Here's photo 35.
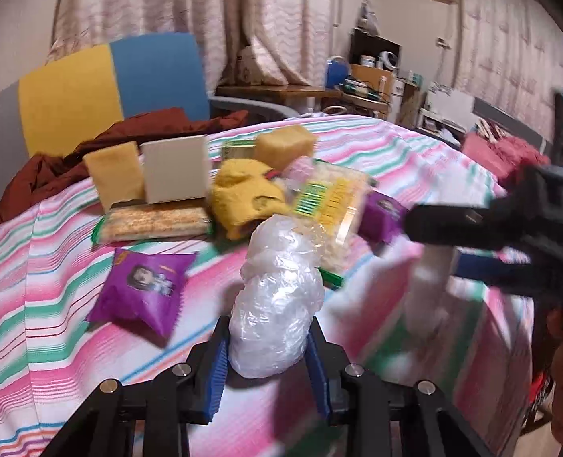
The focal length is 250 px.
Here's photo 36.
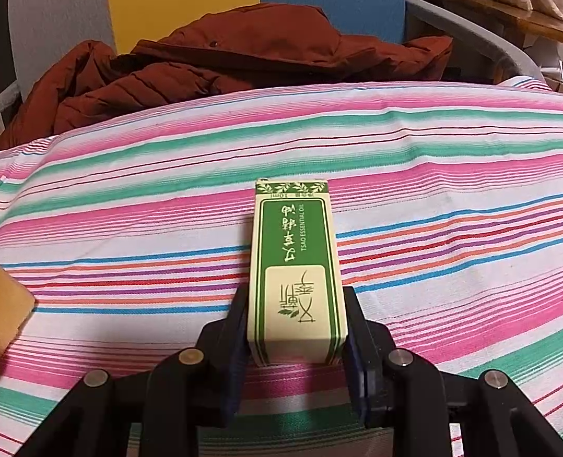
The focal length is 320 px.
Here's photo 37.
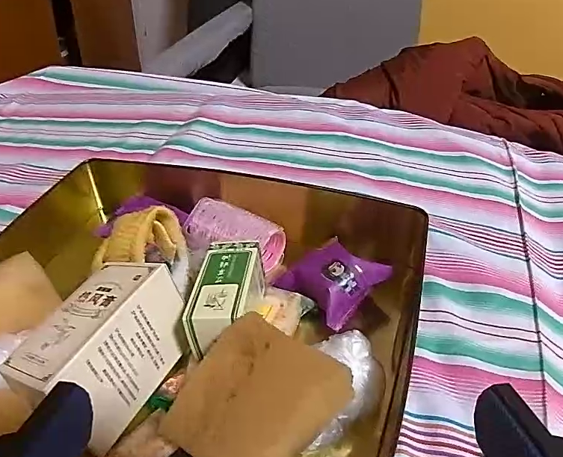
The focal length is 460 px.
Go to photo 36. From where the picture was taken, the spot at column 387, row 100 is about 23 centimeters away.
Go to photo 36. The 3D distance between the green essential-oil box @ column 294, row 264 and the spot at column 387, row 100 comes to 18 centimeters.
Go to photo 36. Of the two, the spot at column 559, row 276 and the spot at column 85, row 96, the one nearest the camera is the spot at column 559, row 276.
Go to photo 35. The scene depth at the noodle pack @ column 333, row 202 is 18 centimeters.
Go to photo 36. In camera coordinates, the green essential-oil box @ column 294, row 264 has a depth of 11 centimeters.
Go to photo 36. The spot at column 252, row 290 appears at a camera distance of 10 centimeters.
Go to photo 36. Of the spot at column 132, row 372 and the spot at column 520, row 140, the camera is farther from the spot at column 520, row 140.
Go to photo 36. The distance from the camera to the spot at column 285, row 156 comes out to 19 centimeters.
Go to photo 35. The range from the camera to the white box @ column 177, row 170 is 18 centimeters.
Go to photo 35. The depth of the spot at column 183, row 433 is 5 centimeters.
